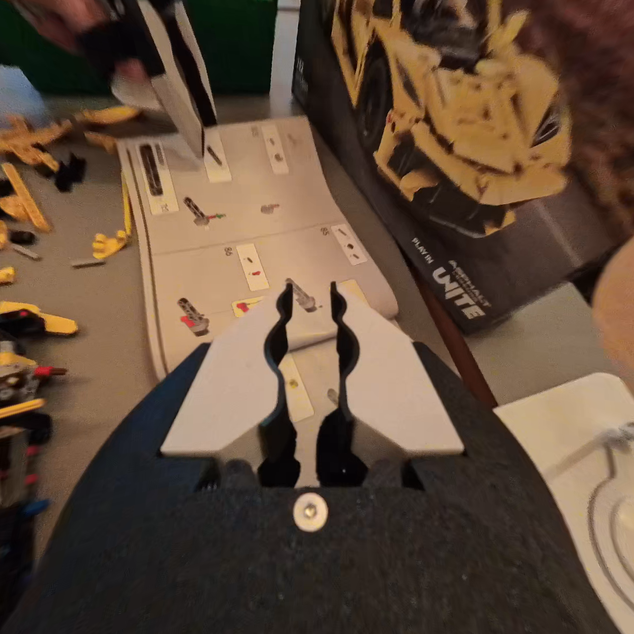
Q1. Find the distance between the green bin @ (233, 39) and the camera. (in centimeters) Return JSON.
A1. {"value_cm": 31.5}

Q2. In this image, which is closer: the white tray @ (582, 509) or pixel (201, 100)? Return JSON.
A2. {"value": "white tray @ (582, 509)"}

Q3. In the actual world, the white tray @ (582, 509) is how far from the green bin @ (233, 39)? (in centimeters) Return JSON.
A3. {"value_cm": 54.2}

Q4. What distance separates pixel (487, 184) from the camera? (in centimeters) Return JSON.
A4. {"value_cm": 19.6}

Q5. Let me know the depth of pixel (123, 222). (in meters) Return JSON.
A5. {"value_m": 0.262}

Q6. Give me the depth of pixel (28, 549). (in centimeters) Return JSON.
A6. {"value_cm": 15.6}

